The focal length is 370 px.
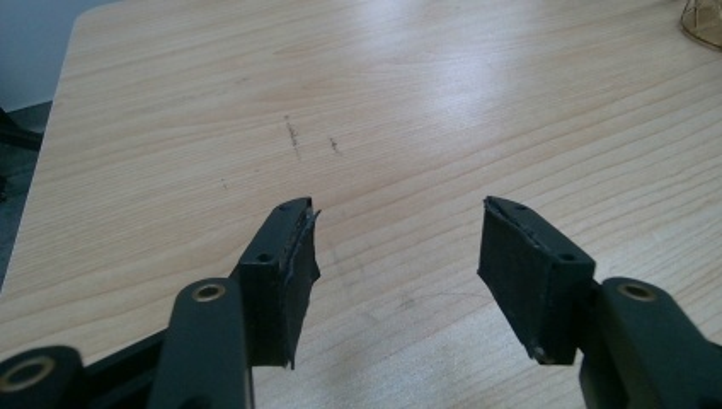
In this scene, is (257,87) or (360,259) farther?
(257,87)

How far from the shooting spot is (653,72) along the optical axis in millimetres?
230

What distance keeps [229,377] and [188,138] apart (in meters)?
0.21

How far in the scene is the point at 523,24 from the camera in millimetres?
279

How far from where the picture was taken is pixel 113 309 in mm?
159

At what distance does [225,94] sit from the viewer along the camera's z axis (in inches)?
9.98

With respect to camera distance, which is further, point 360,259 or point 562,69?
point 562,69

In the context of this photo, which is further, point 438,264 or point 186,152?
point 186,152

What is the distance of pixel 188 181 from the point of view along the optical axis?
0.671 feet

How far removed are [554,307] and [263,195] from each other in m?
0.15

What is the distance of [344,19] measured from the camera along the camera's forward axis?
306mm

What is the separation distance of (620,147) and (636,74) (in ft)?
0.24

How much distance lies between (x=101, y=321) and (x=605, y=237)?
22.1 cm

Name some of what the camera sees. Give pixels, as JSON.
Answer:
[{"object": "cup", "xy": [704, 21]}]

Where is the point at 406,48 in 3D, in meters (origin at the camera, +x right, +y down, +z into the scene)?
(0.033, -0.115, 0.270)

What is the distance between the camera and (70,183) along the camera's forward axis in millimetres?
211

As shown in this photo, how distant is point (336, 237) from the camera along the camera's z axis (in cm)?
17.3

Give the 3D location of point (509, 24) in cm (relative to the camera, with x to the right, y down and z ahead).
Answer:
(11.3, -13.7, 28.0)
